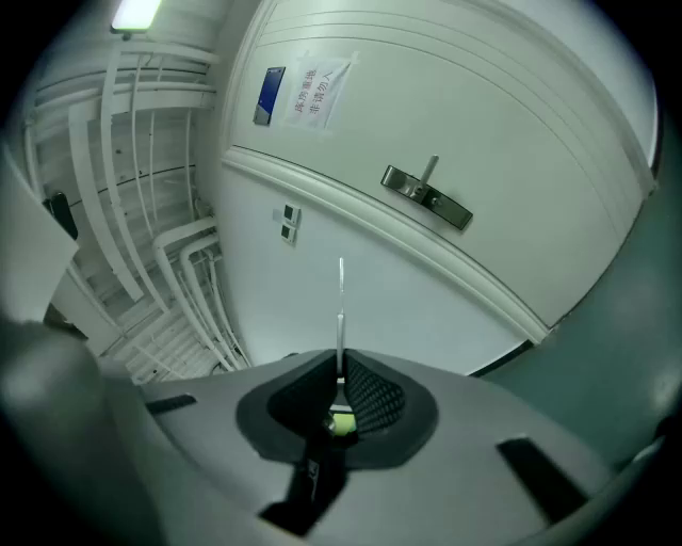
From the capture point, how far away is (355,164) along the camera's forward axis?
51.8cm

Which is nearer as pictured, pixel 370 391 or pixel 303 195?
pixel 370 391

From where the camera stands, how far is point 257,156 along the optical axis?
633mm

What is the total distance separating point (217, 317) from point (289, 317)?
123.7 centimetres

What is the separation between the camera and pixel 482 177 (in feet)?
1.218

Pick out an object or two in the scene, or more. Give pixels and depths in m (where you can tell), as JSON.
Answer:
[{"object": "key", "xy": [341, 333]}, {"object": "wall", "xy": [330, 241], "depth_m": 0.718}]

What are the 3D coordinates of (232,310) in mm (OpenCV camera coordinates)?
(-1379, 509, 1757)

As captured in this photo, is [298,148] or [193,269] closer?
[298,148]

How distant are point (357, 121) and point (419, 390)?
26.59 inches

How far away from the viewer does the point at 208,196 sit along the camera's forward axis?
95.2 cm

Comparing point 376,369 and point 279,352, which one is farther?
point 279,352

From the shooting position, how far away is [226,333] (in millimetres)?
1943

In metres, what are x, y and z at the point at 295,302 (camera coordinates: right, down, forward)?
(-0.322, 0.218, 1.061)

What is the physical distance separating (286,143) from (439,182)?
624 mm

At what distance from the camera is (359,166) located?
516 millimetres

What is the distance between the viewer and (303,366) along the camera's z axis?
0.075 metres

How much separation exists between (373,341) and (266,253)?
2.806 ft

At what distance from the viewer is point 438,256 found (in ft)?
1.797
